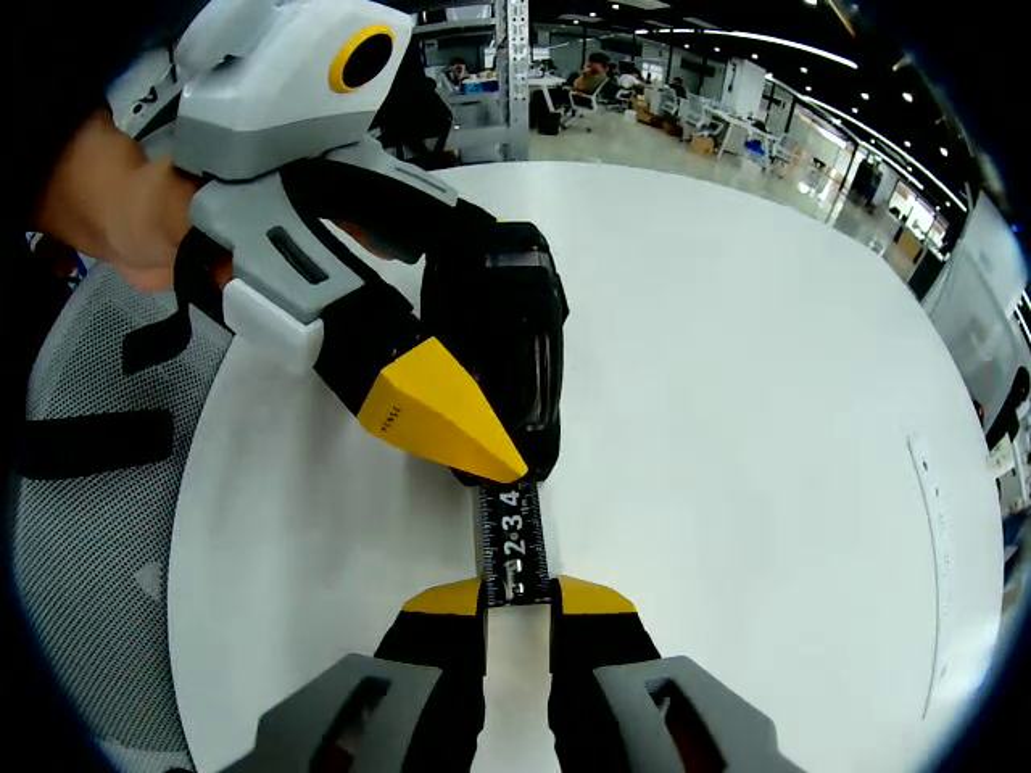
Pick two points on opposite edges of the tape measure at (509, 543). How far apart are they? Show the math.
Real size ≈ 2.4 cm
Edge pixels: (478, 546), (543, 541)
Size in pixels = sqrt((543 - 478)^2 + (546 - 541)^2) = 65 px
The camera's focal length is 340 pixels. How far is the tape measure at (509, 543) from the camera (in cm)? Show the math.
Depth = focal length * real size / size in pixels = 340 * 2.4 / 65 = 12.6 cm
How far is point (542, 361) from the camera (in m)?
0.109
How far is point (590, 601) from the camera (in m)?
0.085
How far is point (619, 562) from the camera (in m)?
0.129
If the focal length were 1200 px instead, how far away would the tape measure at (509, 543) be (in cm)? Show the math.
Depth = focal length * real size / size in pixels = 1200 * 2.4 / 65 = 44.3 cm
